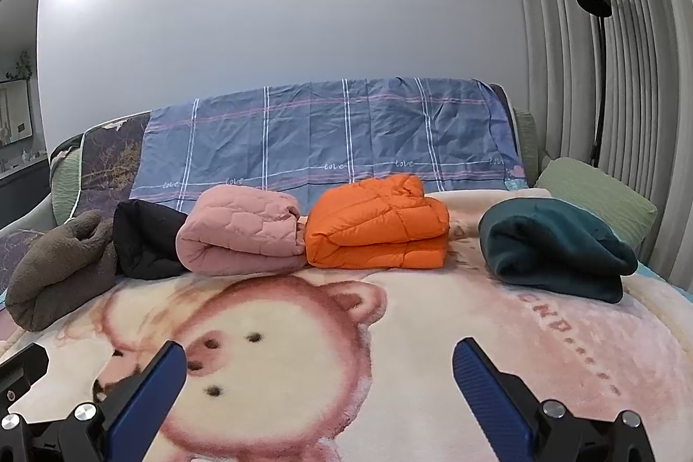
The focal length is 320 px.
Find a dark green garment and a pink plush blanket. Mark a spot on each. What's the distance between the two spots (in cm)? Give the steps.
Dark green garment: pixel (549, 244), depth ≈ 35.3 cm
Pink plush blanket: pixel (238, 230), depth ≈ 48.4 cm
Gap across the image ≈ 43.3 cm
Depth gap = 48.4 - 35.3 = 13.1 cm
Distance = √(gap across the image² + depth gap²) = √(43.3² + 13.1²) = 45.2 cm
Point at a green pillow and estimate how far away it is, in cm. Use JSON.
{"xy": [572, 180], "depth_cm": 82.1}
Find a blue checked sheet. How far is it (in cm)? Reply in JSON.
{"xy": [299, 140], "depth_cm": 111.3}
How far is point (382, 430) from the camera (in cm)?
24.9
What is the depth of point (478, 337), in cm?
32.1
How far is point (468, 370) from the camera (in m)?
0.10
